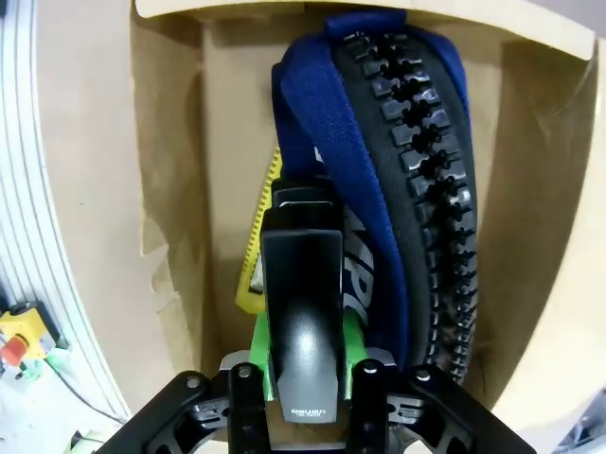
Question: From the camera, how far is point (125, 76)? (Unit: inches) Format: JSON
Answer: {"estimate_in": 6.9}

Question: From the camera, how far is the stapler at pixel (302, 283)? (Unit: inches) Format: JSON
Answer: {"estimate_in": 4.4}

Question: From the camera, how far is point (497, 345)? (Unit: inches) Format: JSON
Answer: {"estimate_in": 7.1}

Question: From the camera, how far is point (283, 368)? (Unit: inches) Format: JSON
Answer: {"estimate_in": 4.8}

